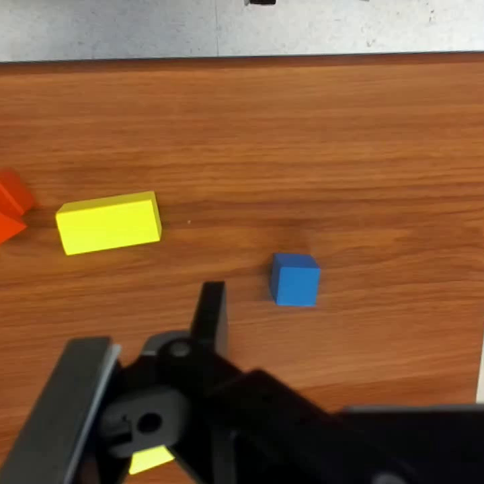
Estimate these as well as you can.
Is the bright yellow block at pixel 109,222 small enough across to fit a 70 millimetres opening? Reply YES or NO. YES
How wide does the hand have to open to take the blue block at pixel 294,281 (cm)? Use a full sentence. To grasp the blue block at pixel 294,281, the gripper must open about 3.3 centimetres.
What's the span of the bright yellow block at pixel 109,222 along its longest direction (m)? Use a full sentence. Based on the photo, the length of the bright yellow block at pixel 109,222 is estimated at 0.062 metres.
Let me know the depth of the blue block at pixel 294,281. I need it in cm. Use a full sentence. The blue block at pixel 294,281 is at a depth of 33.9 centimetres.
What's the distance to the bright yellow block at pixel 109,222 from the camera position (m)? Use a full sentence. Seen from the camera, the bright yellow block at pixel 109,222 lies at a depth of 0.311 metres.
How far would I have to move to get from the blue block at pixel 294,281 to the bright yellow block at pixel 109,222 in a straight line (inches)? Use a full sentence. The segment joining the blue block at pixel 294,281 and the bright yellow block at pixel 109,222 has a length of 5.0 inches.
